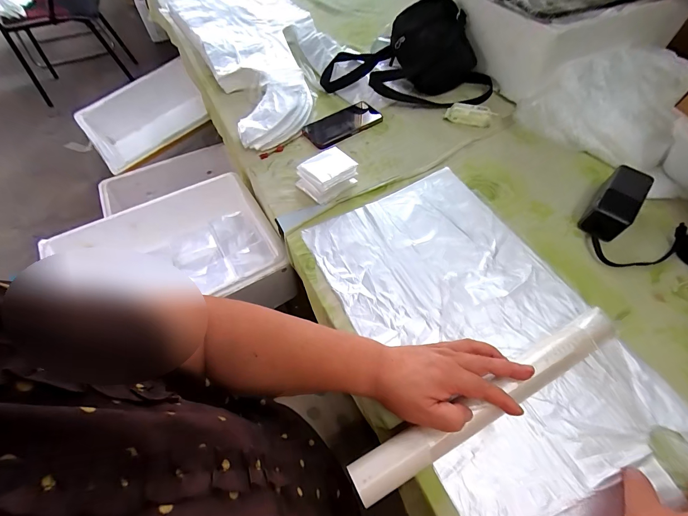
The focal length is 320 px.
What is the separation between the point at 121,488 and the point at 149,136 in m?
1.724

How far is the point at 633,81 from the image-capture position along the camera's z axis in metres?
0.619

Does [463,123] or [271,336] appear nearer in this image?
[271,336]

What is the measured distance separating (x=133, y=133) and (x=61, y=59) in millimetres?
889

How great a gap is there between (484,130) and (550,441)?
0.561 metres

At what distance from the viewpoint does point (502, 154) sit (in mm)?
609

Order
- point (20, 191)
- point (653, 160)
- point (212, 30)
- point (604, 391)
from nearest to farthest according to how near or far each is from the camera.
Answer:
point (604, 391) < point (653, 160) < point (212, 30) < point (20, 191)

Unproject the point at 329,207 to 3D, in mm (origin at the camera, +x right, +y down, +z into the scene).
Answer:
(-26, -89, 560)

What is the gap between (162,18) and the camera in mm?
1049

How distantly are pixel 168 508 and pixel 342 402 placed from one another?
32.3cm

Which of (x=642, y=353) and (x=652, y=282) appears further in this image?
(x=652, y=282)

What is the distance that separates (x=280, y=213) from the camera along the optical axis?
0.568 metres

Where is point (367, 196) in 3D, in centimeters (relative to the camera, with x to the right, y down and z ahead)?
(4.3, -11.1, 57.1)

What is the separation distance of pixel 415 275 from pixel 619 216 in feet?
1.021

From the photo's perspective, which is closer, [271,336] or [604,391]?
[271,336]

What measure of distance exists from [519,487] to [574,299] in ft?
0.854

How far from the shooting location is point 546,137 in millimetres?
618

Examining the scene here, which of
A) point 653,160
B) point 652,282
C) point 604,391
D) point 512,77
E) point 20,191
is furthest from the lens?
point 20,191

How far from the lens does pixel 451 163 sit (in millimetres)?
601

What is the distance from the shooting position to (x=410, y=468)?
324mm

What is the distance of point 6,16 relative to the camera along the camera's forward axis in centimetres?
142.3

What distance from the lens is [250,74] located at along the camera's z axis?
721 millimetres

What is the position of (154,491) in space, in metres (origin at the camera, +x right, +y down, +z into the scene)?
(-0.107, 0.132, 0.180)
